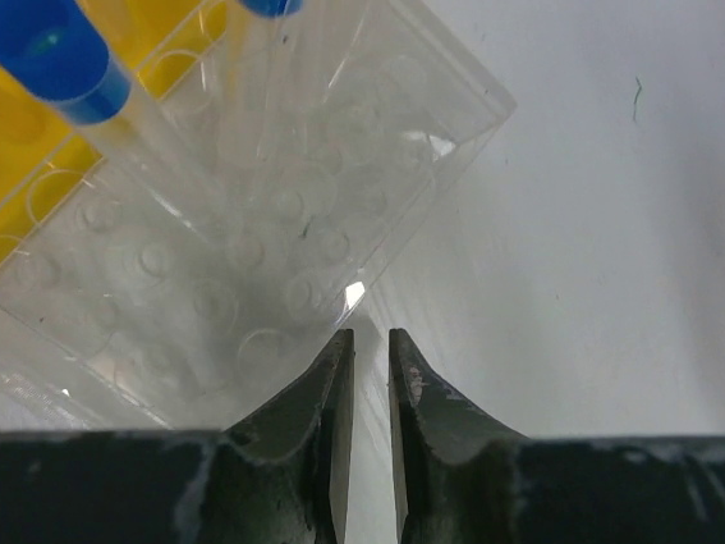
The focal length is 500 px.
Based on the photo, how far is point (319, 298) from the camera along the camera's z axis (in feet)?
0.496

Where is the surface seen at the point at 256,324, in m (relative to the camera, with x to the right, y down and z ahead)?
(-0.031, 0.015, 0.146)

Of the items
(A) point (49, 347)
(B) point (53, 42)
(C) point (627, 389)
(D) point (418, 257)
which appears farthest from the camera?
(C) point (627, 389)

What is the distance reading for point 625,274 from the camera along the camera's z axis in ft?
0.602

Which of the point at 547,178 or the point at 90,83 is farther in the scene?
the point at 547,178

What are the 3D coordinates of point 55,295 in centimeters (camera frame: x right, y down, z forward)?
(-8.2, 0.6, 13.4)

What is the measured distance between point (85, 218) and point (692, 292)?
21.4 cm

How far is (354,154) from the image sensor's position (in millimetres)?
154

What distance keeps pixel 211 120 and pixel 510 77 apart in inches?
4.01

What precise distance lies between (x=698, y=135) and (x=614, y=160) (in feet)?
0.141

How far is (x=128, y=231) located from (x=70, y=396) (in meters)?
0.047

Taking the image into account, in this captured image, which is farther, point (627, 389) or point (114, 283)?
point (627, 389)

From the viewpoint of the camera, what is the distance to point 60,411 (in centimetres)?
13.5

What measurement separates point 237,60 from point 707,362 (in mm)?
205

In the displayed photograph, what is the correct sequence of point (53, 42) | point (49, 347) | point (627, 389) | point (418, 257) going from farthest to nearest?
point (627, 389) → point (418, 257) → point (49, 347) → point (53, 42)

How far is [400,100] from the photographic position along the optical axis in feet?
0.519

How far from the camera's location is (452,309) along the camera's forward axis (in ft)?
0.543

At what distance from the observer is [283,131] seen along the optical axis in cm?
14.9

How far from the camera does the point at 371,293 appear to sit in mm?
156

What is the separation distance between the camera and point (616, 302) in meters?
0.182

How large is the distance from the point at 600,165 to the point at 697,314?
73 millimetres

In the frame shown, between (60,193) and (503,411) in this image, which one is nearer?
(60,193)

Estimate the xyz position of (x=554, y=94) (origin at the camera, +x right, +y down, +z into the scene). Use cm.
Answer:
(6.9, -6.4, 17.6)
